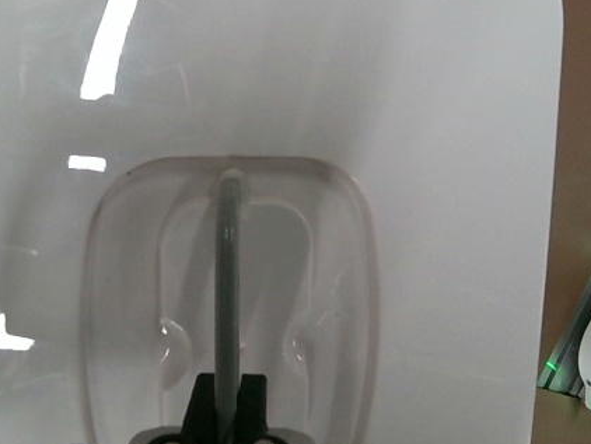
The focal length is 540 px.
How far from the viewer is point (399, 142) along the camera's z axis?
8.33 inches

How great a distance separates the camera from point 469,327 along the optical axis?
0.229 meters

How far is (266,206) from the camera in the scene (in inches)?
8.15

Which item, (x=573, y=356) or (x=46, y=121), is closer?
(x=46, y=121)

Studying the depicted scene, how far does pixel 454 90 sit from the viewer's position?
0.208 meters

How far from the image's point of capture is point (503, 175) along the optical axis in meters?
0.217

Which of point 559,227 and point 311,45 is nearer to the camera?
point 311,45

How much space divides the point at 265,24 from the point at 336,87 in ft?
0.115

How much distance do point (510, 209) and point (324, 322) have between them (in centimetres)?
8.7

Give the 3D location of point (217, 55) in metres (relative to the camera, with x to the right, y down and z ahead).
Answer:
(-0.027, -0.058, 0.186)

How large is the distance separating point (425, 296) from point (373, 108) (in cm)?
7.9

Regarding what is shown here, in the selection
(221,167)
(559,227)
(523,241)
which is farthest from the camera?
(559,227)

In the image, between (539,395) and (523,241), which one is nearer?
(523,241)

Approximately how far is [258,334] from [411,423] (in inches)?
2.96

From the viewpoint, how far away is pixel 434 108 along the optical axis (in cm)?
20.9

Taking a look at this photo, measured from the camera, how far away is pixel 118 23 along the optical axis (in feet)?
0.570

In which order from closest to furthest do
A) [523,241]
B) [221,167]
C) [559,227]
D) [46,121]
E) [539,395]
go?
[46,121] → [221,167] → [523,241] → [559,227] → [539,395]

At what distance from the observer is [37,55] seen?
0.170m

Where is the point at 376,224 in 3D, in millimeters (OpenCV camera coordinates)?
(32, 1, 218)

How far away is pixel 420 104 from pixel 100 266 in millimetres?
134

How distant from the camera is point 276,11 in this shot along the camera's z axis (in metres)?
0.187

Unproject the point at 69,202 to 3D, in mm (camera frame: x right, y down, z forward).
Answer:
(-80, -7, 187)

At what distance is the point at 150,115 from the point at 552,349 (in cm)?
57.1
